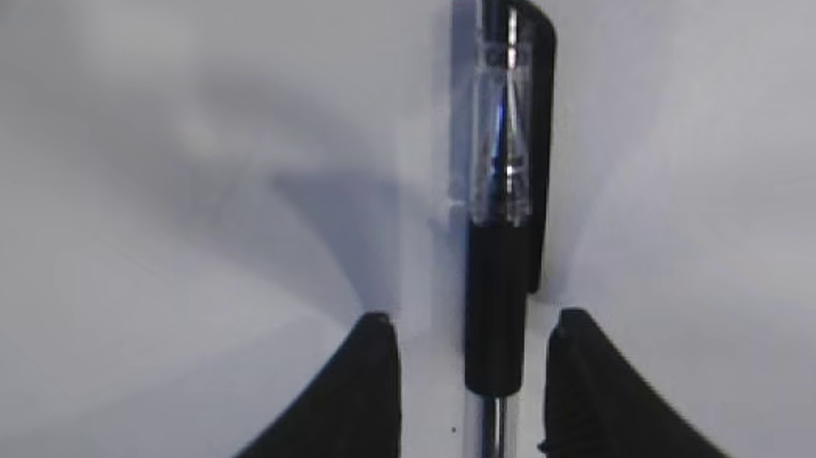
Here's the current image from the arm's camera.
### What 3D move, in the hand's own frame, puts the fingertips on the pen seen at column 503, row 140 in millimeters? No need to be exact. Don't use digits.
Six millimetres to the right; twenty-eight millimetres up; twelve millimetres forward.

